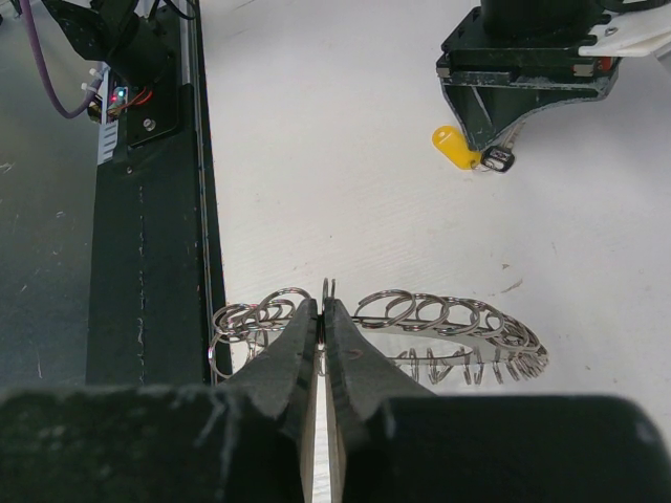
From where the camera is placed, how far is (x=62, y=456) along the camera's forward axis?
0.03 meters

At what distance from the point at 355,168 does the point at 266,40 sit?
204mm

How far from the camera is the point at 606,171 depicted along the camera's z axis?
334mm

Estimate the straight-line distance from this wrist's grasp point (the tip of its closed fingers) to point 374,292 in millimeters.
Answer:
212

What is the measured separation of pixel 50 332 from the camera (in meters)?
0.45

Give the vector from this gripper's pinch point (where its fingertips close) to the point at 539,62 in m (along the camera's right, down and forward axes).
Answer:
(0.115, -0.122, 0.098)

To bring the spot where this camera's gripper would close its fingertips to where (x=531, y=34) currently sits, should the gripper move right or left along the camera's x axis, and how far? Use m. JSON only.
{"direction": "right", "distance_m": 0.110}

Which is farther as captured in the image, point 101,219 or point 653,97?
point 101,219

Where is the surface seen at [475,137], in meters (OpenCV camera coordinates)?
(0.104, -0.084, 0.338)

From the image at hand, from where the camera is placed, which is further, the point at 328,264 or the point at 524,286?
the point at 328,264

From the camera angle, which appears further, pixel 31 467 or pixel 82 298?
pixel 82 298

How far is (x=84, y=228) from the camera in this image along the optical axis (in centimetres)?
48.6

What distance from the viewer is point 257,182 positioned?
1.414 feet

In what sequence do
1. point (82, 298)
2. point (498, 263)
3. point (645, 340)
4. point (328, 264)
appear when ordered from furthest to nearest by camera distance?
1. point (82, 298)
2. point (328, 264)
3. point (498, 263)
4. point (645, 340)

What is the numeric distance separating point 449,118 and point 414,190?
71 mm

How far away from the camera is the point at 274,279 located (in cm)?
39.1

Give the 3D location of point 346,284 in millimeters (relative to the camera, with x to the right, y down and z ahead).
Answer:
(9, 27, 368)

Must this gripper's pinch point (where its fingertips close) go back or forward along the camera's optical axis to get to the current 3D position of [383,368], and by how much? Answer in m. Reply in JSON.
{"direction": "back", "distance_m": 0.061}

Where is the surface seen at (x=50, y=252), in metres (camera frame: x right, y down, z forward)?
(-0.316, 0.001, 0.492)

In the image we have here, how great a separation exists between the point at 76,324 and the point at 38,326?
0.174ft

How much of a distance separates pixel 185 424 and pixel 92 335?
46.6 centimetres

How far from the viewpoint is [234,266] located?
0.41 metres

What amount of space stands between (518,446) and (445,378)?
1.004ft

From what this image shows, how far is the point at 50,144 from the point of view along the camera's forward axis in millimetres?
557

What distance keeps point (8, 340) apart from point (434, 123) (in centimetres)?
48.5

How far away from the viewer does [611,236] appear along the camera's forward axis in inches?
12.51

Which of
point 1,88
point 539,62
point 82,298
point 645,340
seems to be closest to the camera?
point 539,62
